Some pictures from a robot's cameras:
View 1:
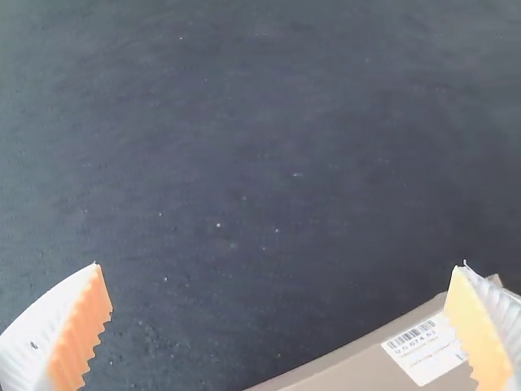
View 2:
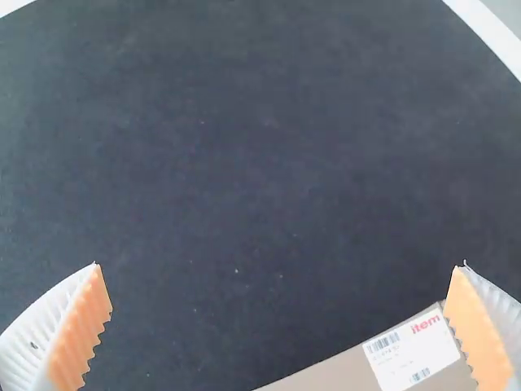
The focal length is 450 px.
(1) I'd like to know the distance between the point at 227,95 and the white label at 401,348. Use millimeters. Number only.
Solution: 352
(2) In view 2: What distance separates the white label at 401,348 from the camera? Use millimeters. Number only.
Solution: 290
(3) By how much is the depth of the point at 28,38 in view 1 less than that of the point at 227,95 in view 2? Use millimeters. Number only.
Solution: 141
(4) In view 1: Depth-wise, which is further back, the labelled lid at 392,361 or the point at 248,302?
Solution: point at 248,302
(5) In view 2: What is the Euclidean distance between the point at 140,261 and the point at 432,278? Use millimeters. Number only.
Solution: 286
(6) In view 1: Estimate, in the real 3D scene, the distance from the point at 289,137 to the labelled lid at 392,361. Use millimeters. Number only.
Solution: 195
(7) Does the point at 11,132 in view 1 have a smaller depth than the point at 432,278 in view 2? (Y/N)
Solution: Y.
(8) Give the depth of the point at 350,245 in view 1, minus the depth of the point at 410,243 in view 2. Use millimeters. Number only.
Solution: -128
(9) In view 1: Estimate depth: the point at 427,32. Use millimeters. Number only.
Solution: 381
